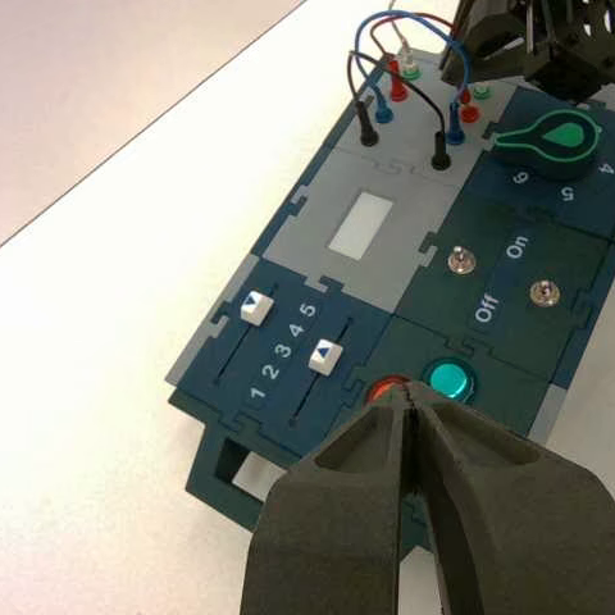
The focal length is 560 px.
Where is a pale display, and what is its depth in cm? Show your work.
Pixel: (360, 224)
Opposite edges: (343, 254), (379, 196)
Size in the image = √((379 − 343)² + (254 − 196)²) = 68 px
Physical size ≈ 4.8 cm
Depth = focal length × physical size / size in the image = 560 × 4.8 / 68 = 39.5 cm
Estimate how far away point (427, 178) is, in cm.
37.9
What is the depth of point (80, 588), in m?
0.385
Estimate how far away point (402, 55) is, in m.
0.428
